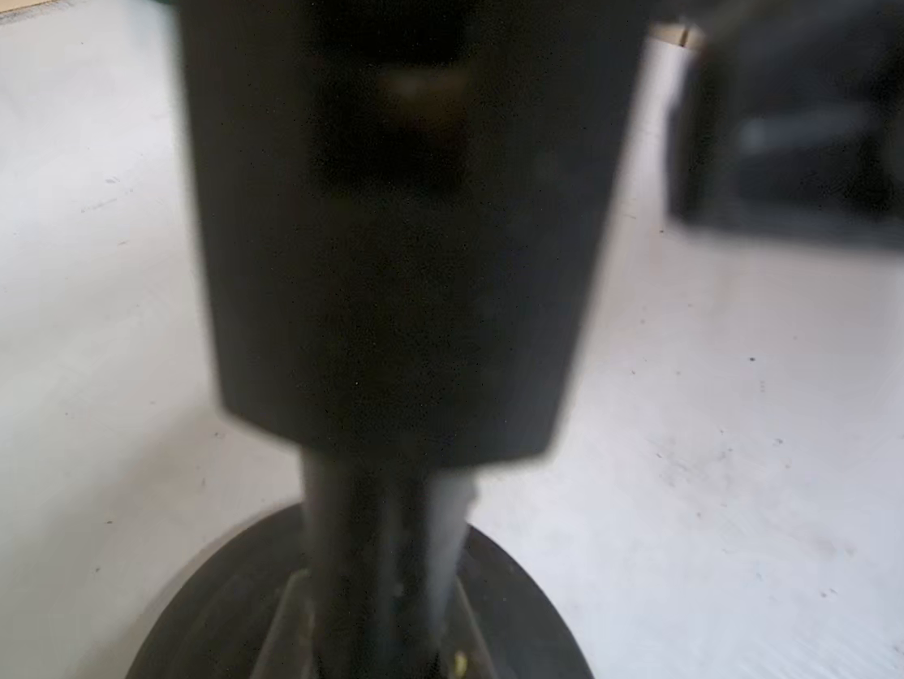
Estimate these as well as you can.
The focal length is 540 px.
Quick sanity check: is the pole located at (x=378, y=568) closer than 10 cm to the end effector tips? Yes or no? Yes.
